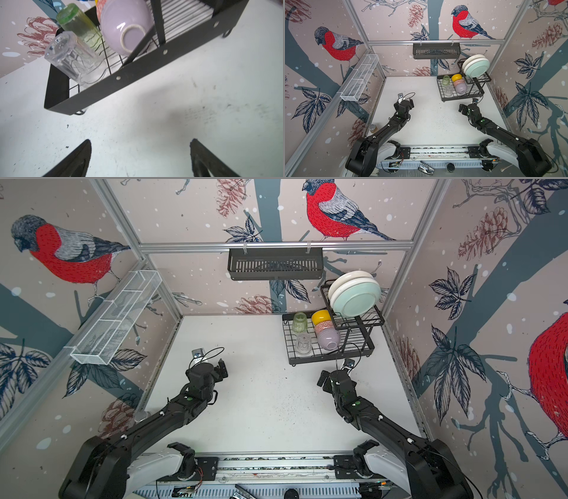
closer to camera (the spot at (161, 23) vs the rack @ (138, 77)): The spot at (161, 23)
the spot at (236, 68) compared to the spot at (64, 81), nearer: The spot at (236, 68)
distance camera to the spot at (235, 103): 15.8 cm
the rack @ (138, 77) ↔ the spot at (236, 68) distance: 18.1 cm
